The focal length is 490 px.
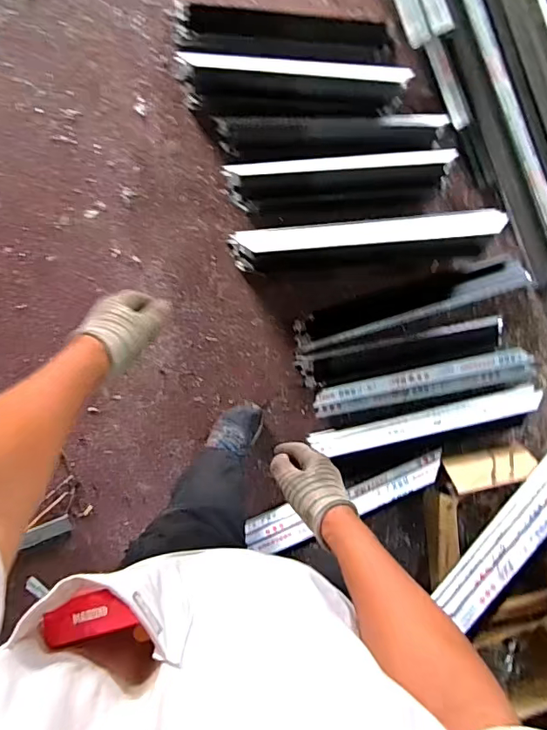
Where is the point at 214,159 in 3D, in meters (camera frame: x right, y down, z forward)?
(-0.158, -0.550, 1.312)

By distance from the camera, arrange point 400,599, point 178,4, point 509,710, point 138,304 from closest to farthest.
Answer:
point 509,710 → point 400,599 → point 138,304 → point 178,4

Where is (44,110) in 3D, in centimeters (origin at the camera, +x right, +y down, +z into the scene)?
(-60.3, -67.2, 129.2)

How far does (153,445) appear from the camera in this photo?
139.3 cm

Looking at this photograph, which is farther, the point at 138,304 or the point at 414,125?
the point at 414,125

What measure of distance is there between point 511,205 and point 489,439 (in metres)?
0.649

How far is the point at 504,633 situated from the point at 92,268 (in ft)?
4.916

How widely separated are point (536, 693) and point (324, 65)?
182.0 cm

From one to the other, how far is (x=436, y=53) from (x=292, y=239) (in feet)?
2.000

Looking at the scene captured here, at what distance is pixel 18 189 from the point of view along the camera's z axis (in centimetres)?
130.4

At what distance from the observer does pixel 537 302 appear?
1412 millimetres

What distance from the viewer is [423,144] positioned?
1.272 meters

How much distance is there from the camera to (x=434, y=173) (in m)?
1.227

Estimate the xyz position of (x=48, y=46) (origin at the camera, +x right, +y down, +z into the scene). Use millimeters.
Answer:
(-588, -831, 1279)

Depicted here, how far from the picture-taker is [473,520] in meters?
1.445

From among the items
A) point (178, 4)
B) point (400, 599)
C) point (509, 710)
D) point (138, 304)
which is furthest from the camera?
point (178, 4)

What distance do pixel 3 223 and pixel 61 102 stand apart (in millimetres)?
355

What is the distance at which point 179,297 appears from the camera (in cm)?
135.0

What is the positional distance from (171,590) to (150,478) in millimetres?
1142

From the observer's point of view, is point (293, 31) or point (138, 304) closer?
point (138, 304)

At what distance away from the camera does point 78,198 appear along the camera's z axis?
131.1cm

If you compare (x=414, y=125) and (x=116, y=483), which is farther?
(x=116, y=483)

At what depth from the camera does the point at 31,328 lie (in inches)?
52.40
